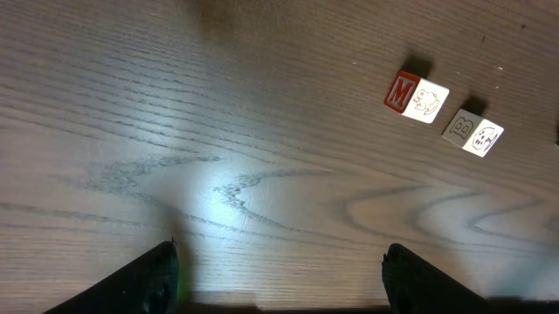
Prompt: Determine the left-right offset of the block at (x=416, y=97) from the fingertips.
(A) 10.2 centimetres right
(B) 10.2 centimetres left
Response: A

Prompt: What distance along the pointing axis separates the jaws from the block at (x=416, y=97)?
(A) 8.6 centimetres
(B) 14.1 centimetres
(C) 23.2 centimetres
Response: B

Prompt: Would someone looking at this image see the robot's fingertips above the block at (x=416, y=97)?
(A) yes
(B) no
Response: B

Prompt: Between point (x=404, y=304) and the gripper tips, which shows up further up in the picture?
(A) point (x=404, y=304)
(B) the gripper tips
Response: B

